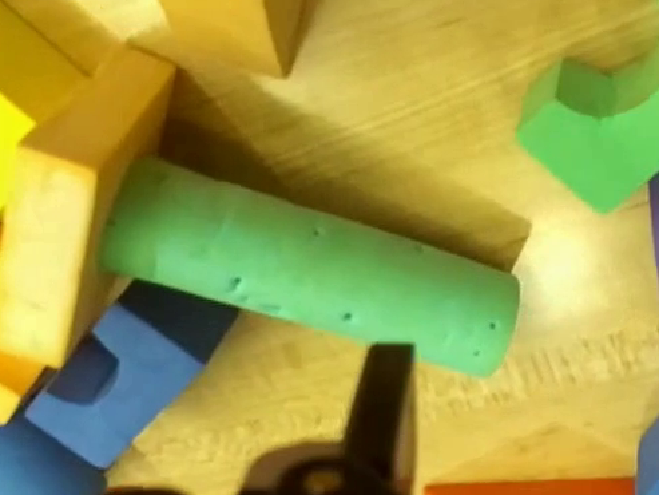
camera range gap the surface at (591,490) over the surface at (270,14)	8.9 cm.
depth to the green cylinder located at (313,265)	31.0 cm.
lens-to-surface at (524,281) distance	33.9 cm.
